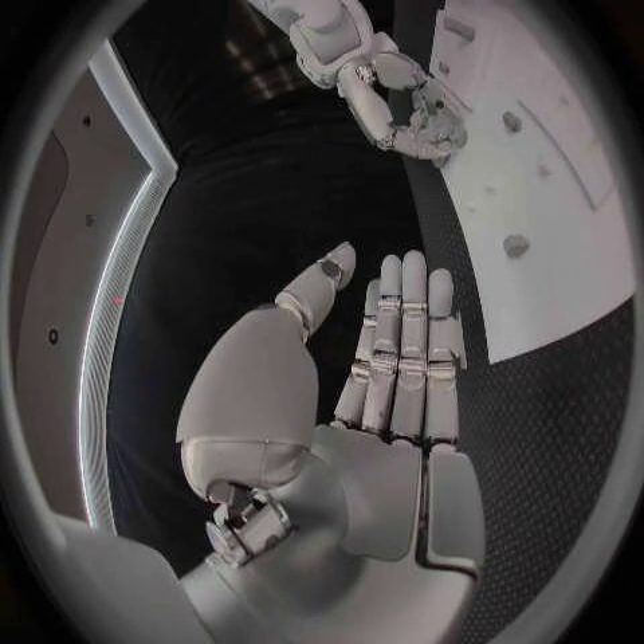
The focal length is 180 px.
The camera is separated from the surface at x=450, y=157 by 0.19 metres.
